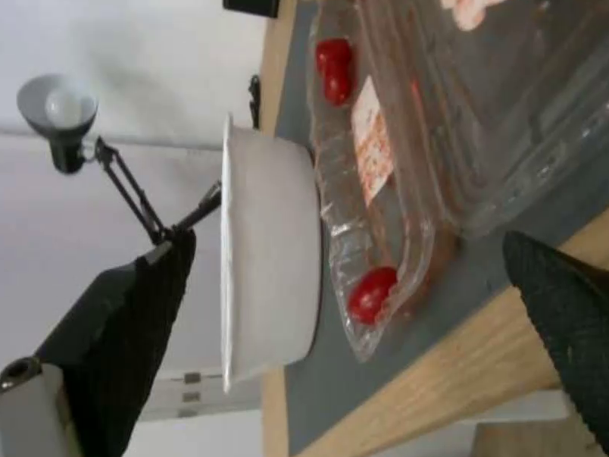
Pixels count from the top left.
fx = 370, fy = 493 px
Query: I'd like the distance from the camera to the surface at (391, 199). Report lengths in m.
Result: 0.220 metres.
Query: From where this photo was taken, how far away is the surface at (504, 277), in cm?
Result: 14.8 centimetres.
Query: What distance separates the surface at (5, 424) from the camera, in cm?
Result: 6.4 centimetres.
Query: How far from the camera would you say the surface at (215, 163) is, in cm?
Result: 109.4 centimetres.
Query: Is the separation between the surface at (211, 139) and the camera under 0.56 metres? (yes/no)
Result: No.
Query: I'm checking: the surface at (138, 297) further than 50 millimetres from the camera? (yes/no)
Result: Yes.
